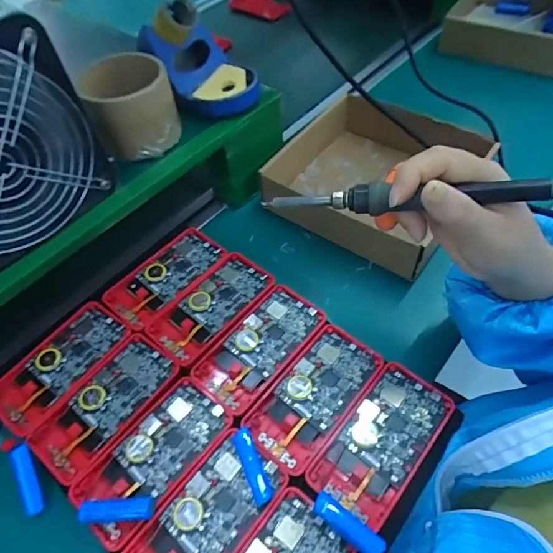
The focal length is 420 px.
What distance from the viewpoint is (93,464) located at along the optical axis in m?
0.330

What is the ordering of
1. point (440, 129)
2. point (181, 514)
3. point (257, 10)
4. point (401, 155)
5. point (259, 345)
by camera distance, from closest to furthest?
point (181, 514), point (259, 345), point (440, 129), point (401, 155), point (257, 10)

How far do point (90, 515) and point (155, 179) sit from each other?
0.957ft

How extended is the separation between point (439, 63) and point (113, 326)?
2.175 feet

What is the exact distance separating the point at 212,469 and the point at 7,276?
0.242 metres

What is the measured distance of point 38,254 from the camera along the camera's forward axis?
0.377 meters

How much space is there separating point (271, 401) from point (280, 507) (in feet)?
0.255

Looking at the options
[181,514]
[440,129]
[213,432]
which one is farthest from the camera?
[440,129]

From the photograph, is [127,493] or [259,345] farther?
[259,345]

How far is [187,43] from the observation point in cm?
44.6

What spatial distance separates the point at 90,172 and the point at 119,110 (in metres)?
0.065

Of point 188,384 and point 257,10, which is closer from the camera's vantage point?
point 188,384

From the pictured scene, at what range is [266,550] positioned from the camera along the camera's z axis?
290 mm

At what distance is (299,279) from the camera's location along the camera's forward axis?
448 millimetres

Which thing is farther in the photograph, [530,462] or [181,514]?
[181,514]

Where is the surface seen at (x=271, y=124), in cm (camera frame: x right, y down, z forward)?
(-0.6, -17.7, 48.9)

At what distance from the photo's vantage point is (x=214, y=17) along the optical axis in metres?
1.018

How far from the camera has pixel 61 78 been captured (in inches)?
11.86

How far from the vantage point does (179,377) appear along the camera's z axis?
1.217 feet

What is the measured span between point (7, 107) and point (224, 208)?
0.849ft

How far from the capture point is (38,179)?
1.051ft

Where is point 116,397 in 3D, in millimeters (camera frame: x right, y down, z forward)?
(-138, 104, 363)

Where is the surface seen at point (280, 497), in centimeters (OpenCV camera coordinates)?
(0.3, 16.1, 30.6)
